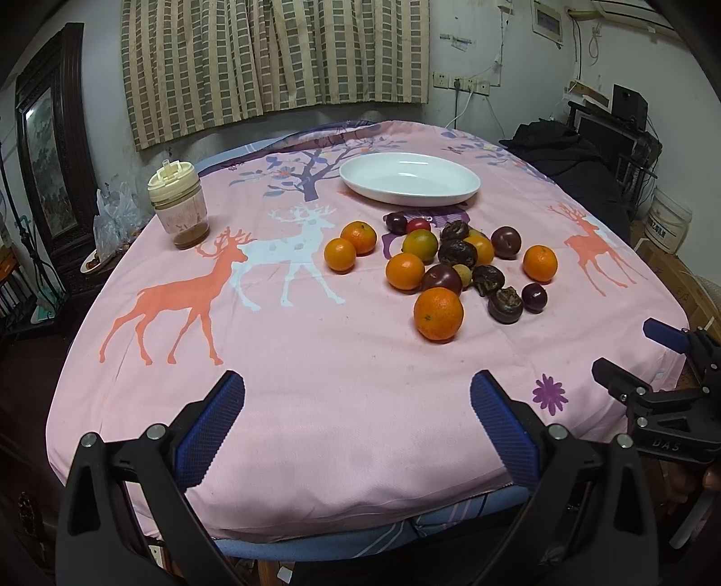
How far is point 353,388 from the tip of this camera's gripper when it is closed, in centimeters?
6.9

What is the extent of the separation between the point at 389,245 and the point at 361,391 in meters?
0.197

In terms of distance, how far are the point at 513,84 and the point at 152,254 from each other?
1763 mm

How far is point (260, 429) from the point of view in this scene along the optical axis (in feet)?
0.542

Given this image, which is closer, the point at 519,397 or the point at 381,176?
the point at 519,397

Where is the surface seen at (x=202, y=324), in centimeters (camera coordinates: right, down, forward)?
(-15.5, 2.8, 24.7)

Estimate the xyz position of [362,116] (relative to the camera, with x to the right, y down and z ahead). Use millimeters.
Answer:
(30, -858, 1117)

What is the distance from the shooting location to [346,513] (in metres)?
0.136

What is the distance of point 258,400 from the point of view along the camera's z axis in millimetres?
185

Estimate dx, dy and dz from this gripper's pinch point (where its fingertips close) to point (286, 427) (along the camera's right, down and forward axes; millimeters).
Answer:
(-47, 53, 37)

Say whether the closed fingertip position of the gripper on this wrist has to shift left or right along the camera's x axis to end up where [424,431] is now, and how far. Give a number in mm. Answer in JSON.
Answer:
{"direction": "right", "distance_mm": 44}

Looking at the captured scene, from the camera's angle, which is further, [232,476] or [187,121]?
[187,121]

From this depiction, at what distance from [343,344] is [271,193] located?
0.365 m

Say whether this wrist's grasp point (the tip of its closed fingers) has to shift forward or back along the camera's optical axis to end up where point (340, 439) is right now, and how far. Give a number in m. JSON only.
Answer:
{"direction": "forward", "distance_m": 0.031}

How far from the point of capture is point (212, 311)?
261 mm

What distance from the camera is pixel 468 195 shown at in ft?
1.256

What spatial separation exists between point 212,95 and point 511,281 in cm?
124.4

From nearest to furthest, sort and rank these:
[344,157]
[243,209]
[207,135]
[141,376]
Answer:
1. [141,376]
2. [243,209]
3. [344,157]
4. [207,135]

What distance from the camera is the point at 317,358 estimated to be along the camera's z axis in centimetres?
21.7

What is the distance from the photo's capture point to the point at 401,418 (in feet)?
0.555

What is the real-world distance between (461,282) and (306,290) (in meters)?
0.152

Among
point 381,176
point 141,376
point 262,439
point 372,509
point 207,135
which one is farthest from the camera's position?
point 207,135

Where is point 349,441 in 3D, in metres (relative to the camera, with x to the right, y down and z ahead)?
(-0.005, 0.092, 0.160)

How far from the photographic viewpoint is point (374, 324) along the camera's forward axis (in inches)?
9.61

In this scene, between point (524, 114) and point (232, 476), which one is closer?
point (232, 476)

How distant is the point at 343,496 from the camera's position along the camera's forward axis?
0.447 ft

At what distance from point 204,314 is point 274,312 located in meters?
0.079
